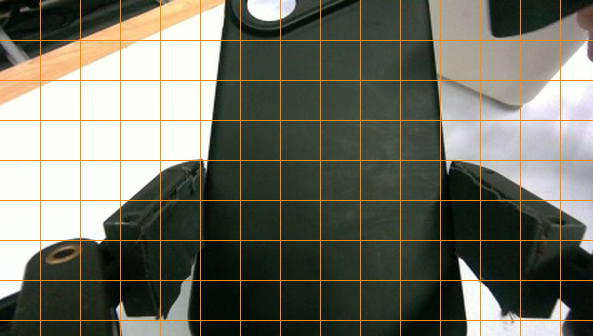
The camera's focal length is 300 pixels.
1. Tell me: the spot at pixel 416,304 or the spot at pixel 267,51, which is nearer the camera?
the spot at pixel 416,304
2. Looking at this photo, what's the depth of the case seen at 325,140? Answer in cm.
9.8 cm
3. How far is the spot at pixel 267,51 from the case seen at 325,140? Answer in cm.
4.1 cm
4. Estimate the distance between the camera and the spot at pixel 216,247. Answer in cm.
9.3 cm
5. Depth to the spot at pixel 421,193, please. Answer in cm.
9.3 cm
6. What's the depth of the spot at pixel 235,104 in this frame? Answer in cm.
10.4 cm
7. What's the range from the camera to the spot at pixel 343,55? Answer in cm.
10.5 cm
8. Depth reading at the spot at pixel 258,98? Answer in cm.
10.4 cm
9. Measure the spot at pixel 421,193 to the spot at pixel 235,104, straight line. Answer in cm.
6.8 cm
